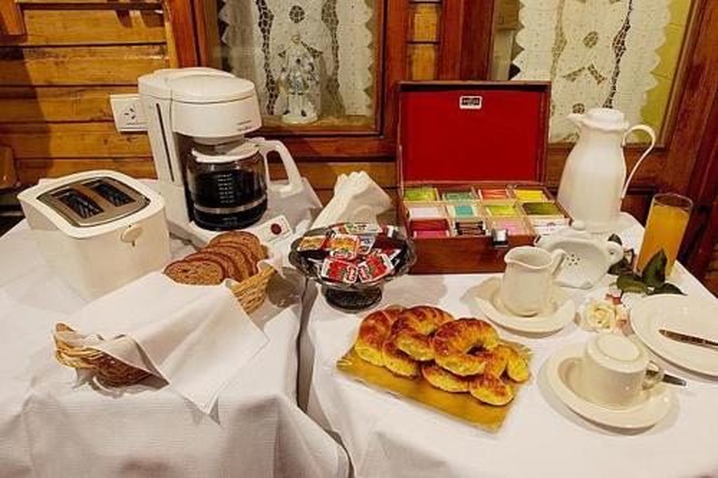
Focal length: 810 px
> How far does the camera sit from the white toaster? Round it.
About 1.2 m.
> the coffee maker seen at (210, 151) broader than 0.1 m
Write 1 for yes and 0 for no.
1
> Could you tell me whether the wooden box would fit into a gap 0.67 m wide? Write 1 for yes and 0 for no.
1
> Guess the length of the red box lid seen at (473, 131). Round it.
About 0.3 m.
> The white toaster width? Round it.
About 0.2 m.
> Distance of the wicker basket from the lens? Round it.
About 1.1 m.
